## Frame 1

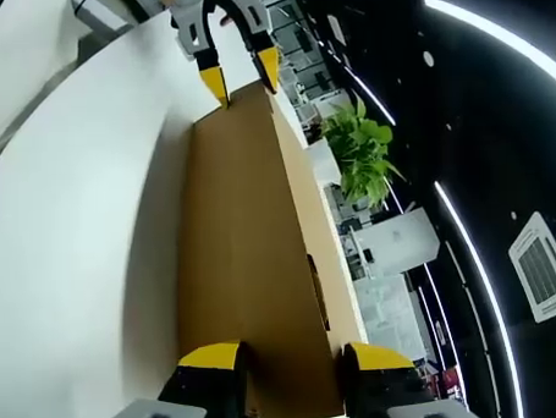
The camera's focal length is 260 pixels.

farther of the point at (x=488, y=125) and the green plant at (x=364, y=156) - the point at (x=488, y=125)
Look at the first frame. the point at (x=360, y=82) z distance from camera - 15.8 feet
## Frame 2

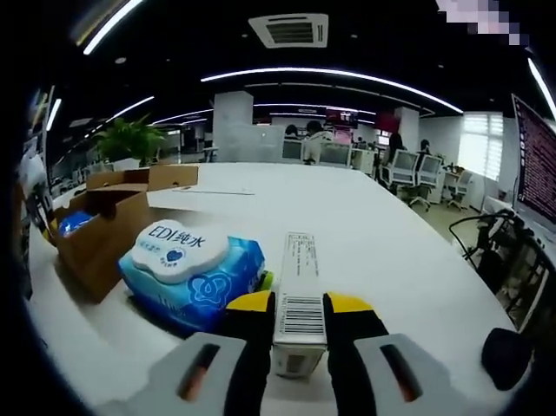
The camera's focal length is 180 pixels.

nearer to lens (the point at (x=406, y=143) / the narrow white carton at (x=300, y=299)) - the narrow white carton at (x=300, y=299)
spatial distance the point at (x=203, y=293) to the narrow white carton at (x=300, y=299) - 0.2 feet
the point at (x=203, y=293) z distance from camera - 0.4 feet
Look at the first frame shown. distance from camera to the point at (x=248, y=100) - 0.8 feet
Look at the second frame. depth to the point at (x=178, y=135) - 13.8 feet
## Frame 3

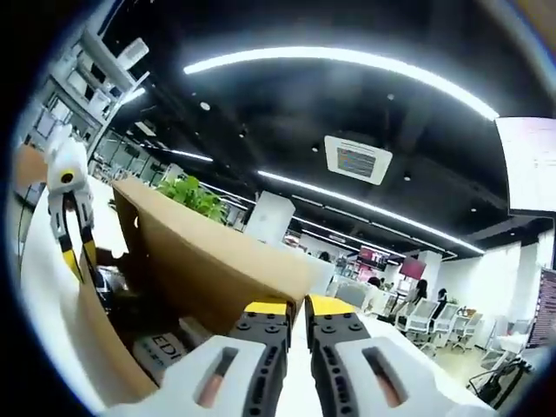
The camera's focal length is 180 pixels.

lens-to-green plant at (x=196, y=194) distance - 2.3 feet
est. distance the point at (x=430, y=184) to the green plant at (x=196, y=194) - 9.9 feet
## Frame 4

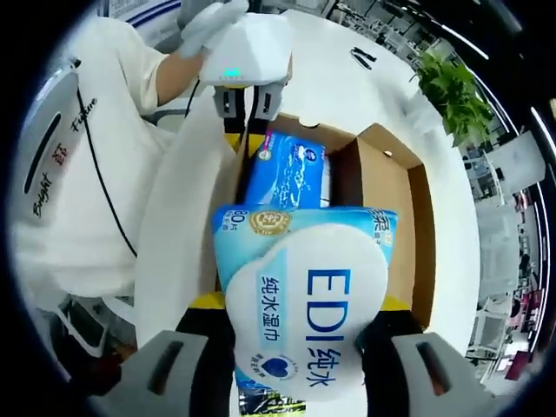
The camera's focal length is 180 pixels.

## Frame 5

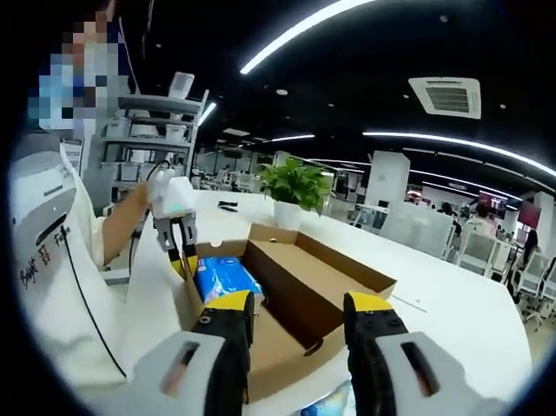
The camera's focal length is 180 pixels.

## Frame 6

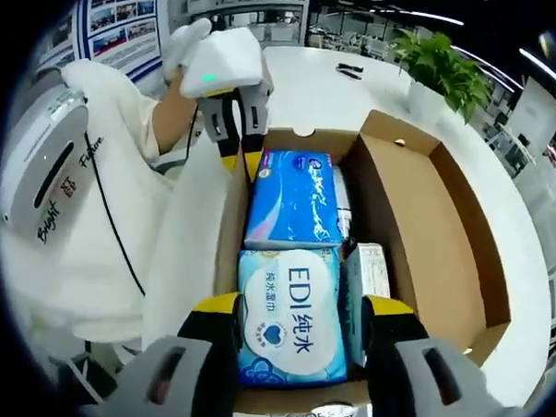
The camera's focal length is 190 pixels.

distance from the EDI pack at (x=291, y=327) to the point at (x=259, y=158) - 0.6 feet
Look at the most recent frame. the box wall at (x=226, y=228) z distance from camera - 0.5 feet
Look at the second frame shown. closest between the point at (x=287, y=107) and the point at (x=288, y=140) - the point at (x=288, y=140)
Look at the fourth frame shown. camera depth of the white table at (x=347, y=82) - 1.5 feet
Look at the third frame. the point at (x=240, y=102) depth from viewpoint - 7.8 feet
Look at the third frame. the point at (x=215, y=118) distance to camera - 9.5 feet
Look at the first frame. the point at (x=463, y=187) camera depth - 9.8 feet
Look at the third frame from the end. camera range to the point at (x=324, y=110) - 1.2 feet
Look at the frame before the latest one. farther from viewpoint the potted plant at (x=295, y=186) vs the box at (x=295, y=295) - the potted plant
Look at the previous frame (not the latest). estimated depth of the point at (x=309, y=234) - 2.8 feet
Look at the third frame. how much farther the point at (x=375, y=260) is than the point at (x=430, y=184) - 2.7 feet
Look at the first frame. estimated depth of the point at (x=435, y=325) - 14.1 feet
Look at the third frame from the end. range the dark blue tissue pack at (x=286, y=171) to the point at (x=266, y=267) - 0.6 feet
